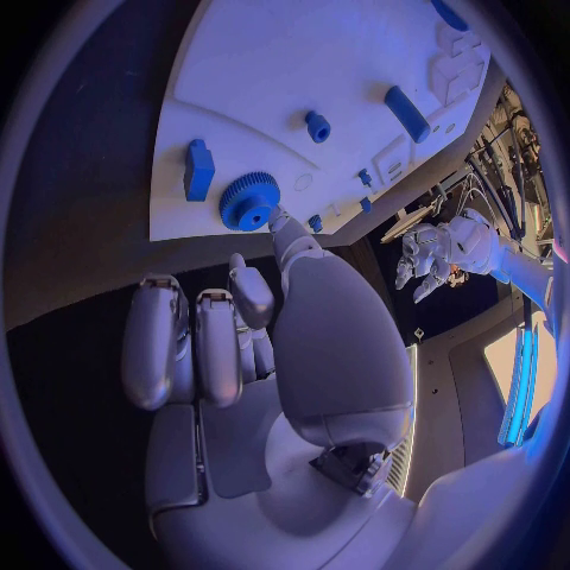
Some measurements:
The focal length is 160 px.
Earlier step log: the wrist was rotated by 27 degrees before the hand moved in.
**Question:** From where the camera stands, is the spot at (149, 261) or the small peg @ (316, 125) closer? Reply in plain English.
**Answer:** That's the small peg @ (316, 125).

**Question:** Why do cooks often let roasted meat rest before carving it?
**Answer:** Resting helps the meat keep more of its juices when it is cut.

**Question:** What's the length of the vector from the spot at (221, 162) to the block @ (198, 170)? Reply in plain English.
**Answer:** Roughly 3.7 centimetres in a straight line.

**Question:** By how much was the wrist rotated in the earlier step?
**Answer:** The wrist was rotated by 27 degrees.

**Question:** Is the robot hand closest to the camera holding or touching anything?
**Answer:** Its thumb appears to be touching a blue gear, but it isn't clearly gripping it.

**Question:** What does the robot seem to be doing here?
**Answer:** Handling parts on a white board

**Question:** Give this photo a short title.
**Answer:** Robot hands at a pale workboard

